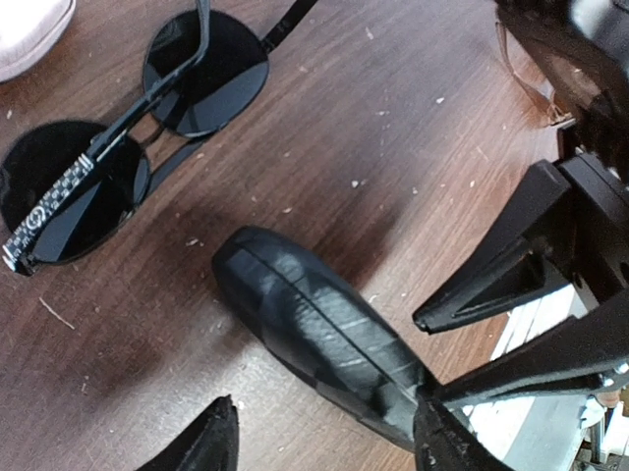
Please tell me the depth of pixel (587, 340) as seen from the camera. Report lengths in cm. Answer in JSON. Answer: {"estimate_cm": 6.7}
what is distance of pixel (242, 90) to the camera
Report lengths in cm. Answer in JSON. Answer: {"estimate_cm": 13.0}
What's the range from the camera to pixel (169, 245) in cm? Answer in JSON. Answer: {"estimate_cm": 12.2}
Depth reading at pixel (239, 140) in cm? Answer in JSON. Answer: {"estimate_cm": 13.7}
